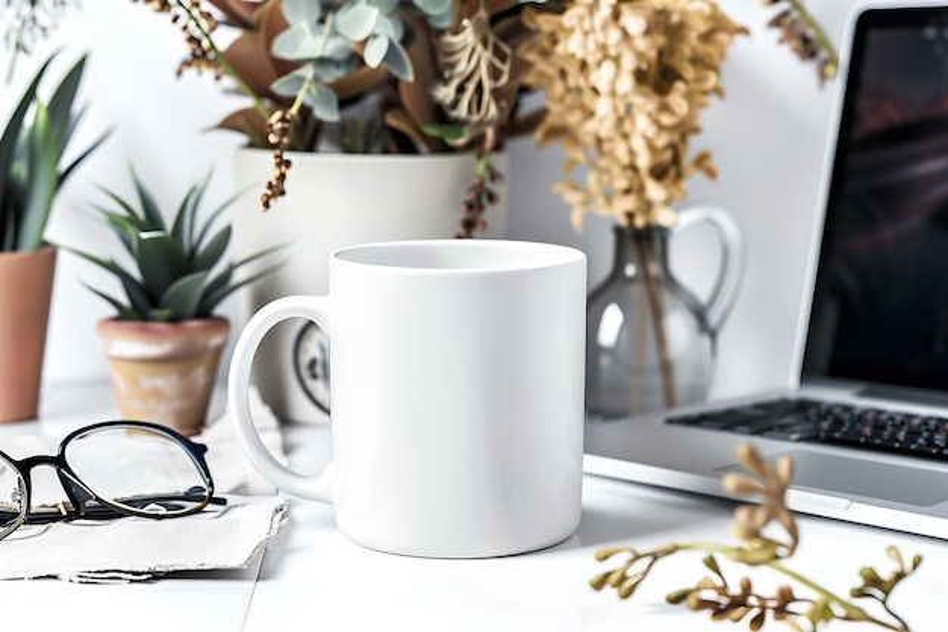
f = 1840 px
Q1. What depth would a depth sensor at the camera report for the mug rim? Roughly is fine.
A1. Maybe 0.64 m.

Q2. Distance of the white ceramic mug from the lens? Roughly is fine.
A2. Its depth is about 0.58 m.

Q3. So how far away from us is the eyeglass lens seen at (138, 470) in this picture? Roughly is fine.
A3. Roughly 0.66 m from the viewpoint.

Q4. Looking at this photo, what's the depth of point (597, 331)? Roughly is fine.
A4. That's 0.78 m.

